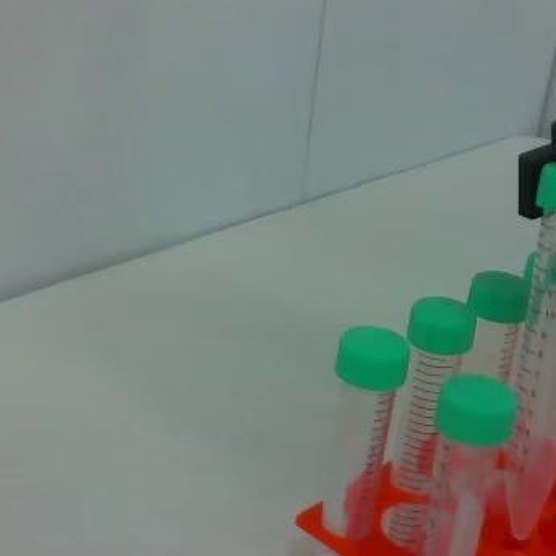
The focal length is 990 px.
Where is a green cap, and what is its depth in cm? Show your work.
Position in the image: (475, 415)
Opposite edges: (438, 403), (516, 416)
Span in the image = sqrt((516 - 438)**2 + (416 - 403)**2) = 79 px
Real span ~ 2.0 cm
Depth = focal length * real span / span in the image = 990 * 2.0 / 79 = 25.1 cm
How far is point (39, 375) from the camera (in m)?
0.475
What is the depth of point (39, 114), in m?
0.517
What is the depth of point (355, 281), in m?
0.618
